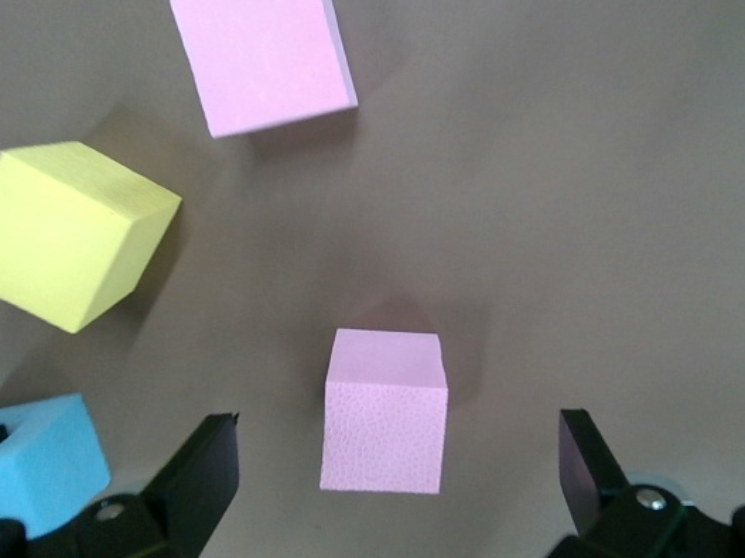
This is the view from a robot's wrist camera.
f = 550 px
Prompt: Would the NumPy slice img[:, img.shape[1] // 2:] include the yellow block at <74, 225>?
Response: no

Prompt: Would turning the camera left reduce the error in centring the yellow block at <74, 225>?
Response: yes

